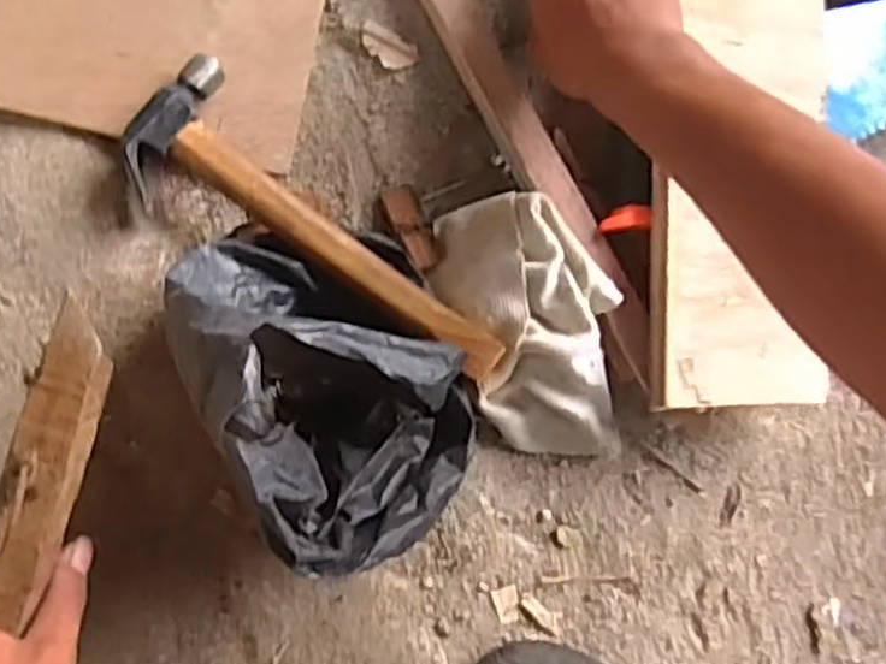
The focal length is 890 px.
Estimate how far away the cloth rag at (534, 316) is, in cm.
53.1
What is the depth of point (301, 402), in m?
0.397
